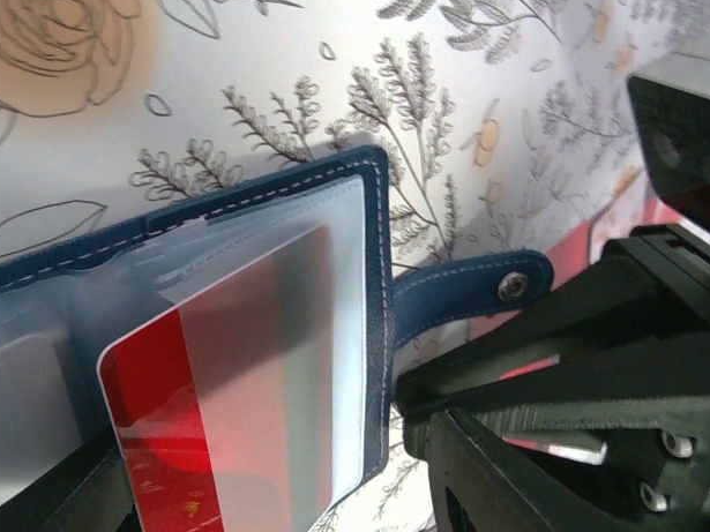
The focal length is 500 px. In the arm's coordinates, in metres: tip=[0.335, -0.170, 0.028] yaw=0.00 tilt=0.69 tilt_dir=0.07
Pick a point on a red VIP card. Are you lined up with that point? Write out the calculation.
Red VIP card: pixel (217, 375)
Spot straight below the gripper: (267, 407)
Offset right in the picture ≈ -0.011 m
Offset up in the picture ≈ 0.014 m
Picture right, in the arm's axes = (cos(yaw), sin(yaw)) = (cos(0.00), sin(0.00)) = (1.000, 0.000)
Picture up, in the arm's axes = (-sin(yaw), cos(yaw)) = (0.000, 1.000)
Move = offset right × picture right + offset up × picture up = -0.011 × (1.000, 0.000) + 0.014 × (0.000, 1.000) = (-0.011, 0.014) m
Goal = tip + move = (0.335, -0.170) + (-0.011, 0.014) = (0.324, -0.156) m
Distance to move = √((-0.011)² + 0.014²) = 0.018 m
Lined up (within 0.02 m)? 0.018 < 0.02, so yes
